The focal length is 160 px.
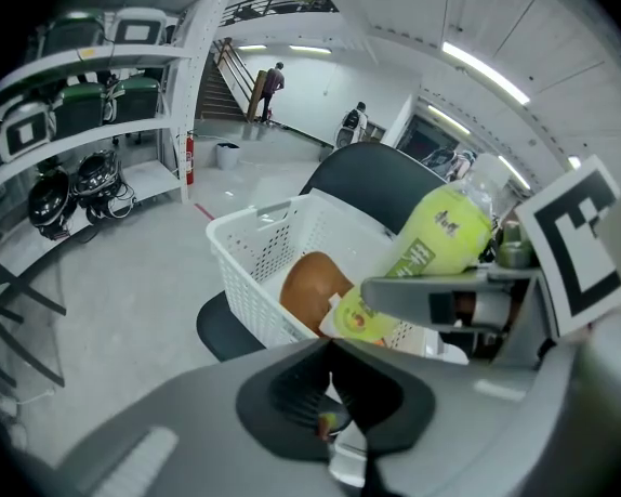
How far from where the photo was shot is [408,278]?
103 mm

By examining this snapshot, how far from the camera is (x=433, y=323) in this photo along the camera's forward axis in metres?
0.080

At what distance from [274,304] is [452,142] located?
7122mm

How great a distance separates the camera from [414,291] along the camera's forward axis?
92mm

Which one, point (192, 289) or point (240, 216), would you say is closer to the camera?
point (240, 216)

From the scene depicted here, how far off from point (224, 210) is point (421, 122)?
6.628m

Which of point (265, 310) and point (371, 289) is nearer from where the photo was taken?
point (371, 289)

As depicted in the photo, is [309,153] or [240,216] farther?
[309,153]

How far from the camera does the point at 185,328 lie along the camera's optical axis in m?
0.564

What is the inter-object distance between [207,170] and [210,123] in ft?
5.870

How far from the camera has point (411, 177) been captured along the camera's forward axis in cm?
33.0

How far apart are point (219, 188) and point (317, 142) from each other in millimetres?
3360

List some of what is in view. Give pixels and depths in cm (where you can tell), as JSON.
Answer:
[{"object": "shelving rack", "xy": [86, 55]}, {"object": "fire extinguisher", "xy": [189, 157], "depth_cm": 112.4}]

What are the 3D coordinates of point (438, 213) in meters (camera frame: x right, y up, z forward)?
(0.091, 0.026, 0.096)

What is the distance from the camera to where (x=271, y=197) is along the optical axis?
155.9 cm

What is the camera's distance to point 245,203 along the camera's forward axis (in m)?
1.358

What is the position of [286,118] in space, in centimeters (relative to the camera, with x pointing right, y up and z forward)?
(-74.0, 358.8, 388.6)

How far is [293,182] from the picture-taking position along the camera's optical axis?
2.003m
